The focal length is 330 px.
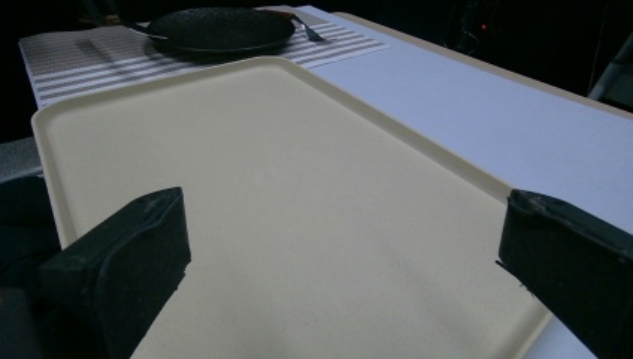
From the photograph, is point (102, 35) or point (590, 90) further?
point (590, 90)

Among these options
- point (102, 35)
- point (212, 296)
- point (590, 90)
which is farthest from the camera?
point (590, 90)

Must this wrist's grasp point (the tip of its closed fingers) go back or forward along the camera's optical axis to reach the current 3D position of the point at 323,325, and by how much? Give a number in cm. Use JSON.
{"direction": "forward", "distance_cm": 5.5}

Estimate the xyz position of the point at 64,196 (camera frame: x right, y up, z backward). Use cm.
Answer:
(-17.8, -1.2, -22.8)

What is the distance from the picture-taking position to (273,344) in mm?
159

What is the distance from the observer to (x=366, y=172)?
26.1 cm

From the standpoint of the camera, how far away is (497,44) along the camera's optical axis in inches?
60.70

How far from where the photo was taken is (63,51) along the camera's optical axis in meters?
0.430

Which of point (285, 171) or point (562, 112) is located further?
point (562, 112)

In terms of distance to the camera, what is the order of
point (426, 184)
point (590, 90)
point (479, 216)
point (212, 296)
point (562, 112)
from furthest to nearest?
point (590, 90) → point (562, 112) → point (426, 184) → point (479, 216) → point (212, 296)

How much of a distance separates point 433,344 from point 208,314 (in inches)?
4.58

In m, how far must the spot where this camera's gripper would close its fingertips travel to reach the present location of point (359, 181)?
0.142

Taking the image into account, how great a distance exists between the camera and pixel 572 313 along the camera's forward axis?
0.229 feet

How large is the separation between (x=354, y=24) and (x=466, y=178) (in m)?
0.437

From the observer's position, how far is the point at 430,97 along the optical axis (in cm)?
37.3

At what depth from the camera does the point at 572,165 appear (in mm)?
285

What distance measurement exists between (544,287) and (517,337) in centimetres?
11.7

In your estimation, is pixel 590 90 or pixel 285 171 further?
pixel 590 90

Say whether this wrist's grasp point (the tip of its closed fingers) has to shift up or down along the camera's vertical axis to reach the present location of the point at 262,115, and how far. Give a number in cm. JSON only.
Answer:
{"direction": "up", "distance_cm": 6.9}

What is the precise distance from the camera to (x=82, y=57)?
0.415 meters

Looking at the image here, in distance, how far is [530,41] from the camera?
1437 millimetres

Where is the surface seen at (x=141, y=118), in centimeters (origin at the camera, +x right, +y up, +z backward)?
(-16.6, 5.7, -30.7)

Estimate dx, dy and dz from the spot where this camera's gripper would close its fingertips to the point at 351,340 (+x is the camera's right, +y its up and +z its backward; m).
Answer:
(0.009, -0.074, -0.050)

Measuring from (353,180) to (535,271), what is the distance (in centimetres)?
17.9

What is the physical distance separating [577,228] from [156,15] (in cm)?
70.5

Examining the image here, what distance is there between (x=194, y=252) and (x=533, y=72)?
173.2 cm

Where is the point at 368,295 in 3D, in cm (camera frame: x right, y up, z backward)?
(2.9, -6.5, -18.1)
